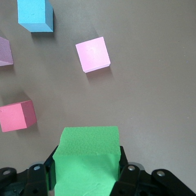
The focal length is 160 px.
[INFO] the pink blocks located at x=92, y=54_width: 6.2 cm
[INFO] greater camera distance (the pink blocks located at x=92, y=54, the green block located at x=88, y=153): The pink blocks
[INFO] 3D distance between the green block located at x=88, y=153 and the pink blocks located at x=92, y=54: 26.2 cm
